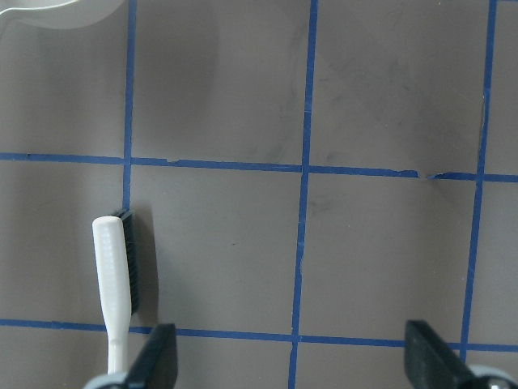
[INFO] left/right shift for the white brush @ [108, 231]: 20cm left.
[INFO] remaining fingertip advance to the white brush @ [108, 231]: 30cm.
